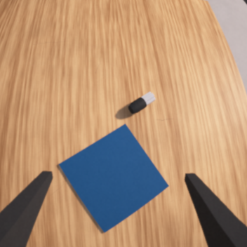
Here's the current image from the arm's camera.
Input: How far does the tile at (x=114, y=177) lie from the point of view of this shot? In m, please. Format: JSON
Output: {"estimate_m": 0.217}
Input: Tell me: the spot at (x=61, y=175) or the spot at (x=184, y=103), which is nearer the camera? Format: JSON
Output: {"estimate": "spot at (x=61, y=175)"}
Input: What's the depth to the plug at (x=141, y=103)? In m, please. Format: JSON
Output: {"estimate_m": 0.237}
